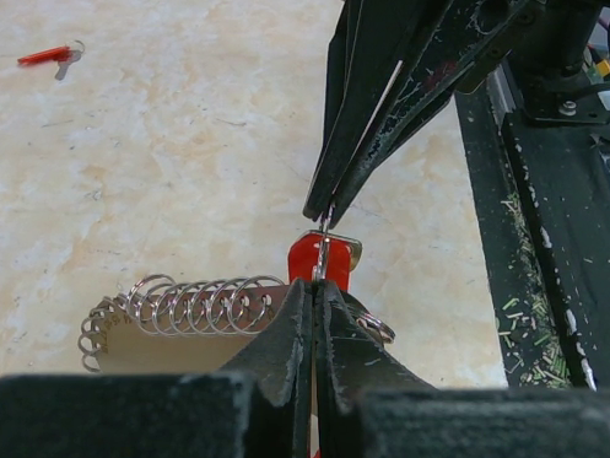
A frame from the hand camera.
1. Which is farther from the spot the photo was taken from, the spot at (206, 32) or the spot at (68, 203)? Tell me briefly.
The spot at (206, 32) is farther.
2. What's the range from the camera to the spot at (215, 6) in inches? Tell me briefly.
About 21.6 inches.
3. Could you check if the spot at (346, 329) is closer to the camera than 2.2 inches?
No.
